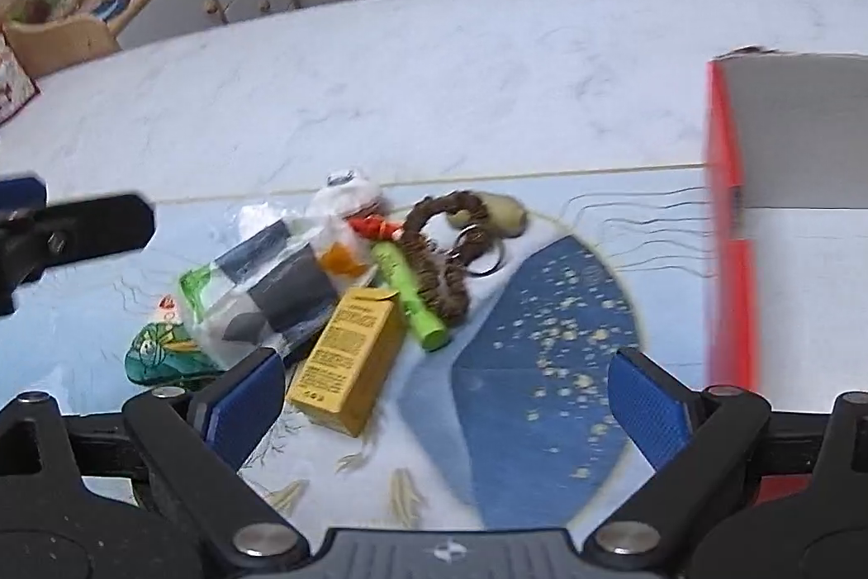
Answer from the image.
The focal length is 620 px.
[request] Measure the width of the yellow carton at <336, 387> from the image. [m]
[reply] ~0.041 metres
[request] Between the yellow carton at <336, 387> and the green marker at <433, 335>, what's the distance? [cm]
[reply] ~6.1 centimetres
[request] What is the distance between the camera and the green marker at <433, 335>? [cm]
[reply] ~33.1 centimetres
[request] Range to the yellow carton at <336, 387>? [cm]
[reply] ~30.0 centimetres
